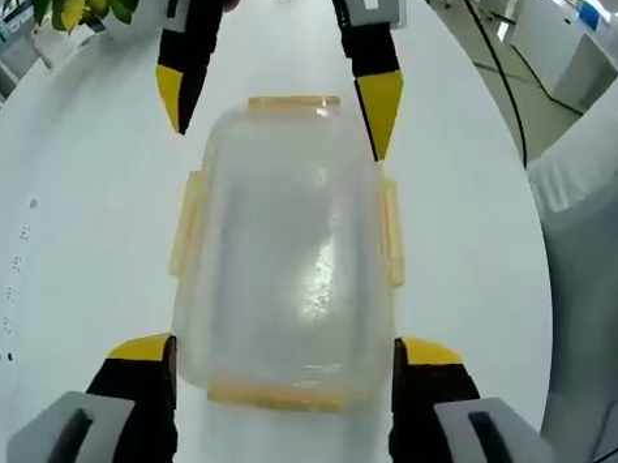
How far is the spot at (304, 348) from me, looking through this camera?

approx. 0.180 m

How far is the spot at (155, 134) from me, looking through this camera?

approx. 0.252 m

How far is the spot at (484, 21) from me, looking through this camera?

approx. 1.802 m

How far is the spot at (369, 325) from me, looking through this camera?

approx. 0.185 m

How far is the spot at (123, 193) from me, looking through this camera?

approx. 0.227 m

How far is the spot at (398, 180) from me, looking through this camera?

approx. 0.225 m

